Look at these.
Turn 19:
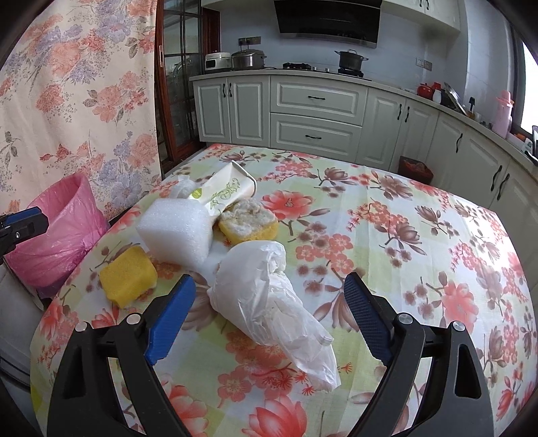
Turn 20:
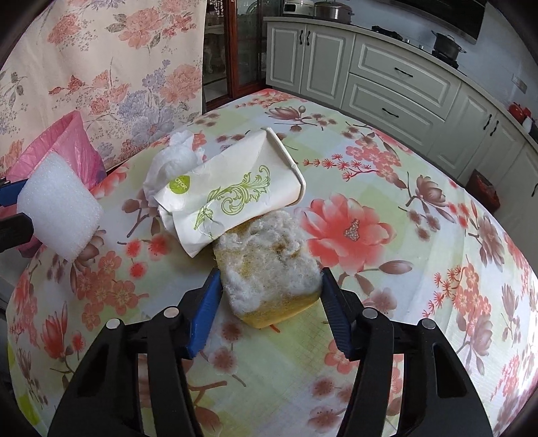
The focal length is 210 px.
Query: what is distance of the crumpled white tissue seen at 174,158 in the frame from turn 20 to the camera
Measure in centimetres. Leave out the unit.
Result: 13.8
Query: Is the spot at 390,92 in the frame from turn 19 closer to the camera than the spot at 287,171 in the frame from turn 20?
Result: No.
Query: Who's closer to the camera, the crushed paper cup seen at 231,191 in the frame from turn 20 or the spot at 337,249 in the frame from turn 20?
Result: crushed paper cup seen at 231,191 in the frame from turn 20
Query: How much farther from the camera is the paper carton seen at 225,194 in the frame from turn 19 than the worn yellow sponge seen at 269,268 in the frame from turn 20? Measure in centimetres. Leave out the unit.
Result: 14.4
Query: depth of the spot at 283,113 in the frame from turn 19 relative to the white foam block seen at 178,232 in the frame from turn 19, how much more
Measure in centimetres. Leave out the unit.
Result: 130.1
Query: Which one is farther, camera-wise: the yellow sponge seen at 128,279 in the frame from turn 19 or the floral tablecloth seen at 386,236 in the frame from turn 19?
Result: floral tablecloth
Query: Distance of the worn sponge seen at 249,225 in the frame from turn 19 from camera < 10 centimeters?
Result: No.
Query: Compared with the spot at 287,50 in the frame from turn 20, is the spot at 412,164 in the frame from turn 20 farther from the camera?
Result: No.
